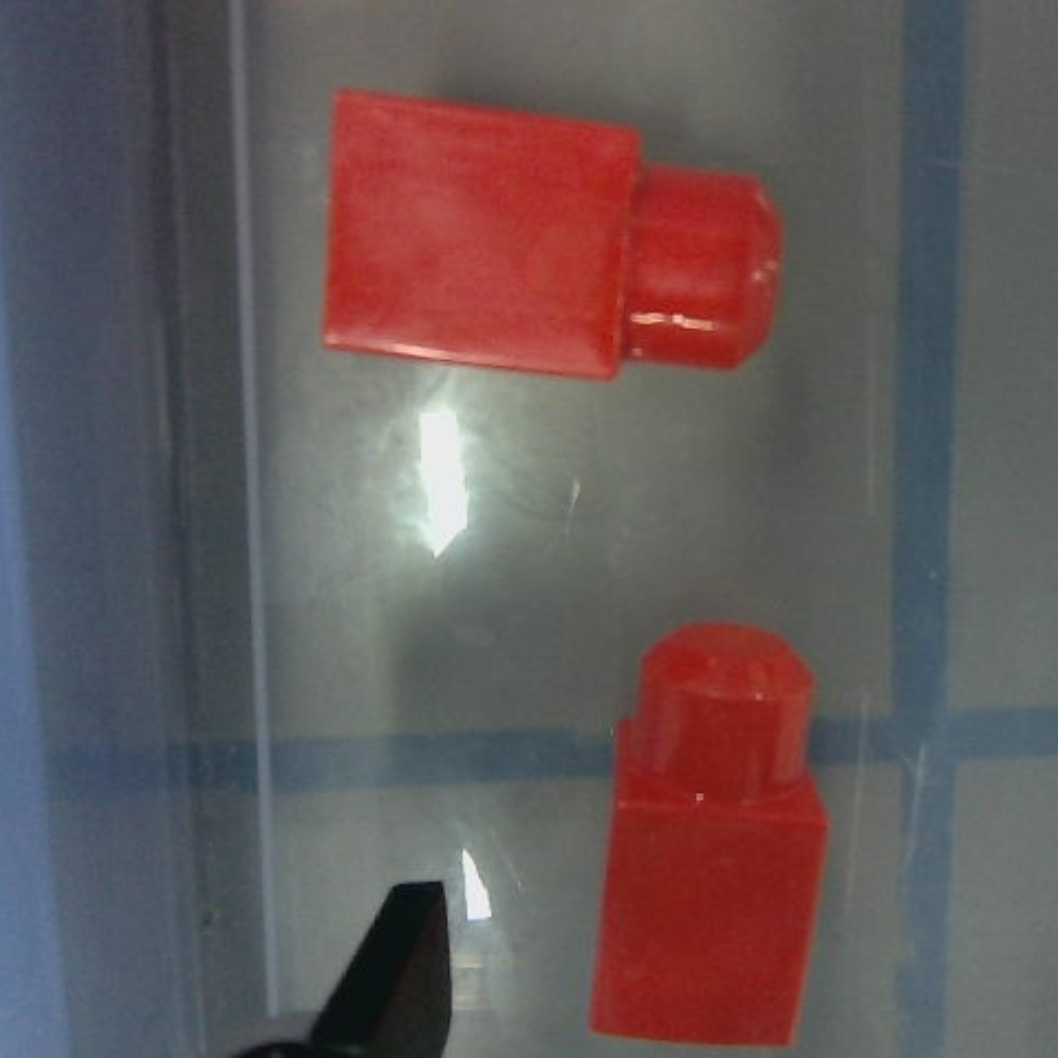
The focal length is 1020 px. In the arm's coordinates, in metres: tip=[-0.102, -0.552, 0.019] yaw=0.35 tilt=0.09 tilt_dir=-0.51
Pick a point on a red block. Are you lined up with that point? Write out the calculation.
Red block: pixel (706, 869)
Going straight down, the gripper lands at: (753, 899)
Gap right in the picture: about -0.009 m
Gap up in the picture: about 0.012 m
Picture right, in the arm's axes = (cos(yaw), sin(yaw)) = (cos(0.35), sin(0.35)) = (0.939, 0.343)
Picture up, in the arm's axes = (-sin(yaw), cos(yaw)) = (-0.343, 0.939)
Move = gap right * picture right + gap up * picture up = -0.009 * (0.939, 0.343) + 0.012 * (-0.343, 0.939) = (-0.013, 0.008) m
New position = tip + move = (-0.102, -0.552) + (-0.013, 0.008) = (-0.115, -0.544) m
Distance to move = sqrt((-0.013)^2 + 0.008^2) = 0.015 m
Lined up (within 0.02 m)? 0.015 < 0.02, so yes
